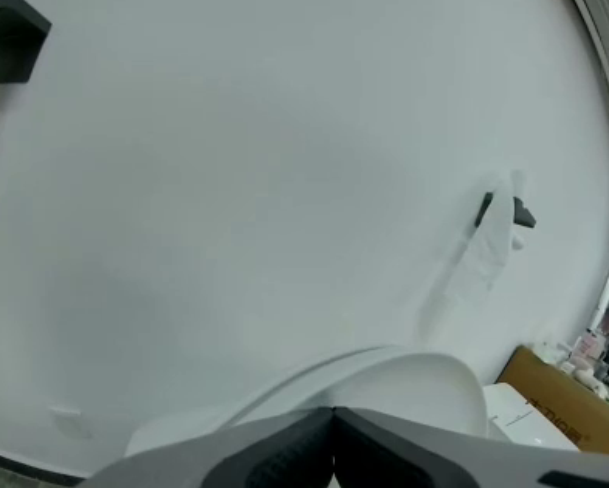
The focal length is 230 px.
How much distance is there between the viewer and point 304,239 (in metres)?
0.420

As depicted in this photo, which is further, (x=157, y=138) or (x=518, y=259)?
(x=518, y=259)

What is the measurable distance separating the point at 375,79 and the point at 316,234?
0.306 metres

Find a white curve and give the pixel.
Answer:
(416, 378)

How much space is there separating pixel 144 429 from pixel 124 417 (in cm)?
5.5

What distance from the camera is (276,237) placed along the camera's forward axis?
0.404 meters

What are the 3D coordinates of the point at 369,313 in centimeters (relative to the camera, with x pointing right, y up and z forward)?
(14.9, -15.7, 50.3)

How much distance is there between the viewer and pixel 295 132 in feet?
1.230

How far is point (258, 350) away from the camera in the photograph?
0.437 m

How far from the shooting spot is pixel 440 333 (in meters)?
0.609

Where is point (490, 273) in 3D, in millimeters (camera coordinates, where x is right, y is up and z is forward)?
(439, -52, 455)

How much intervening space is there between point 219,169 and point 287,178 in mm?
107

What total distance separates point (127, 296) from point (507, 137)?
96.3 cm

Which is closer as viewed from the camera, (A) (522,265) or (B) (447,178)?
(B) (447,178)

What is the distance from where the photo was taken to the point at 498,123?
496 mm

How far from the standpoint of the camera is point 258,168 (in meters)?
0.371

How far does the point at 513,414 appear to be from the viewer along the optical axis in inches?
20.13
